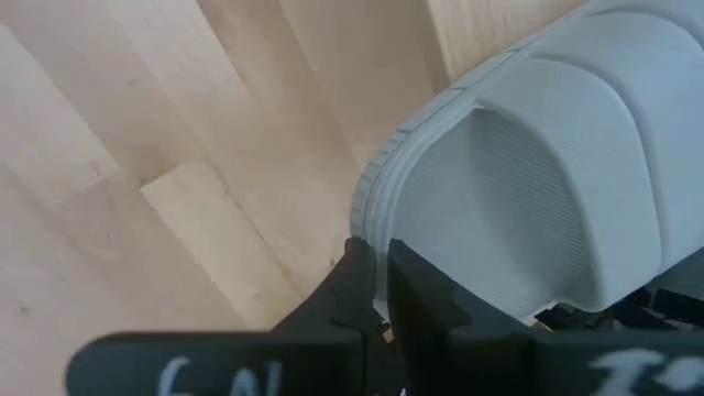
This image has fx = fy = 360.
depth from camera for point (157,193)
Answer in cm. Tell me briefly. The depth of point (157,193) is 23 centimeters.
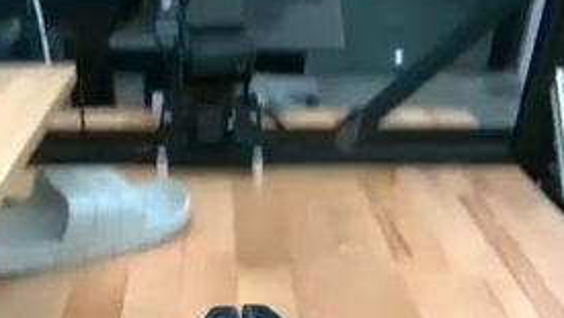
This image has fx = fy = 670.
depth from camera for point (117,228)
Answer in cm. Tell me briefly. The depth of point (117,228) is 58 centimeters.
